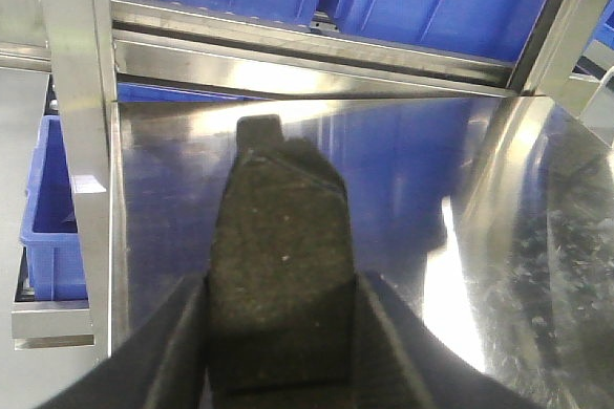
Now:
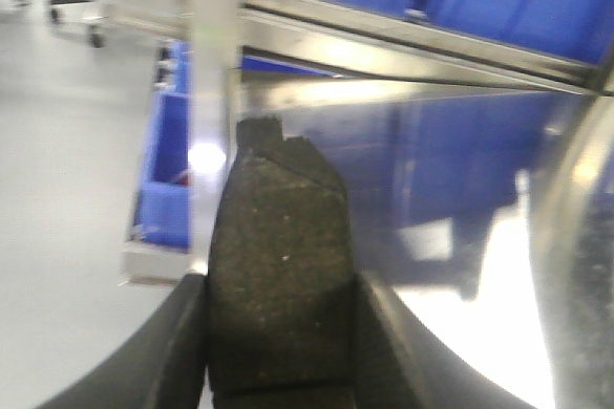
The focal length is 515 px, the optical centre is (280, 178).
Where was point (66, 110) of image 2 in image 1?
out of view
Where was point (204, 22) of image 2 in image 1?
[65, 50]
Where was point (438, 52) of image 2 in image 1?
[348, 64]
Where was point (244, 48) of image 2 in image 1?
[123, 77]
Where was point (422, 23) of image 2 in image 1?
[329, 33]
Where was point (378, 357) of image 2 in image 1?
on the gripper
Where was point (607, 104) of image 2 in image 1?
[526, 104]
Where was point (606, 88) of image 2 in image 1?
[525, 87]
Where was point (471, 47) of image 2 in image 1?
[384, 55]
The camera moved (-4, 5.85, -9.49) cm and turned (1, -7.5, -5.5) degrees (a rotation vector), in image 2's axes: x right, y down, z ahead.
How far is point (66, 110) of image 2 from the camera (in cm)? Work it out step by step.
In image 1: out of view, so can't triangulate
Estimated depth ≈ 205.0 cm
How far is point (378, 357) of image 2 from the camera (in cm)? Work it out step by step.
In image 1: it moves with the camera, so can't triangulate
Estimated depth ≈ 9.2 cm
